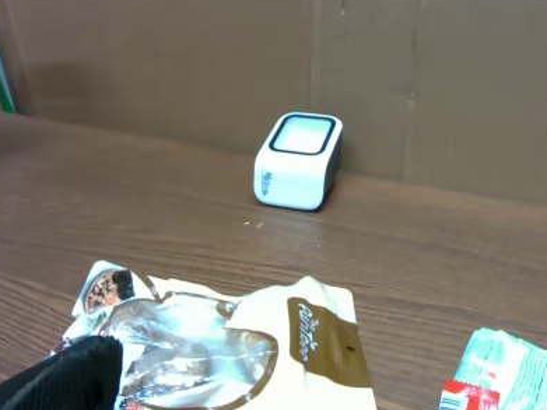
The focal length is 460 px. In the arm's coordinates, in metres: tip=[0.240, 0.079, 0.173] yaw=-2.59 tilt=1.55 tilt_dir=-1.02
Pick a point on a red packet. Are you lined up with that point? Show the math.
Red packet: at (470, 402)
Going straight down, the gripper lands: below the picture
Offset right in the picture ≈ 0.085 m
Offset up in the picture ≈ 0.124 m
Picture right, in the arm's axes = (cos(yaw), sin(yaw)) = (cos(-2.59), sin(-2.59)) = (-0.852, -0.524)
Picture up, in the arm's axes = (-sin(yaw), cos(yaw)) = (0.524, -0.852)
Move = offset right * picture right + offset up * picture up = 0.085 * (-0.852, -0.524) + 0.124 * (0.524, -0.852) = (-0.007, -0.150) m
New position = tip + move = (0.240, 0.079) + (-0.007, -0.150) = (0.233, -0.071) m
Distance to move = sqrt((-0.007)^2 + (-0.150)^2) = 0.150 m
Lined up (within 0.02 m)? 0.150 >= 0.02, so no
